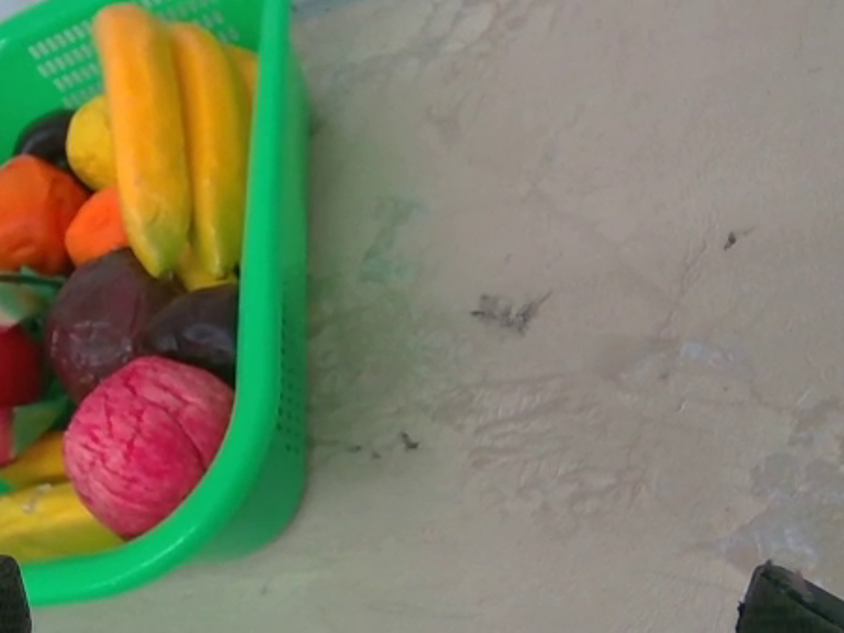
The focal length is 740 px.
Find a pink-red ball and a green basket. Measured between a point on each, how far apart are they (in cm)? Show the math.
Pink-red ball: pixel (148, 441), depth ≈ 25.1 cm
Green basket: pixel (273, 189), depth ≈ 29.4 cm
Difference in the image plane ≈ 10.2 cm
Depth difference = 29.4 - 25.1 = 4.3 cm
Straight-line distance = √(difference in the image plane² + depth difference²) = √(10.2² + 4.3²) = 11.1 cm
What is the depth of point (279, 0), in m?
0.354
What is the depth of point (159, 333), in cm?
29.9
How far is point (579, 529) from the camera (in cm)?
28.0
